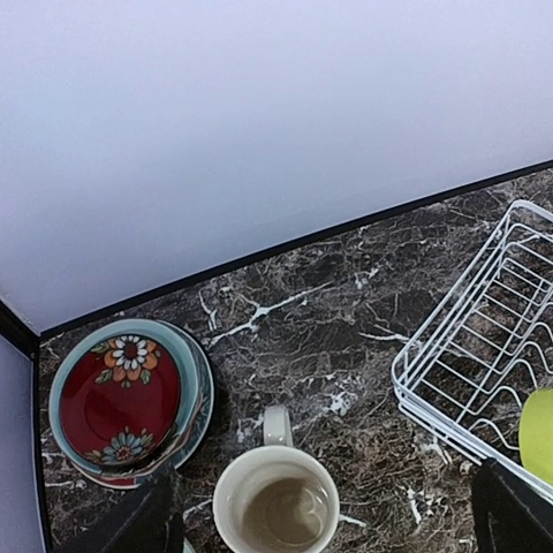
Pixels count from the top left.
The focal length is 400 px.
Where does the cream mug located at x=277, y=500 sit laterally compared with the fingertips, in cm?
4.7 left

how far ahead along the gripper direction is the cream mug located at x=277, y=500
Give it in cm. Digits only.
17.5

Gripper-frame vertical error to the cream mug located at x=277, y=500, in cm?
26.8 down

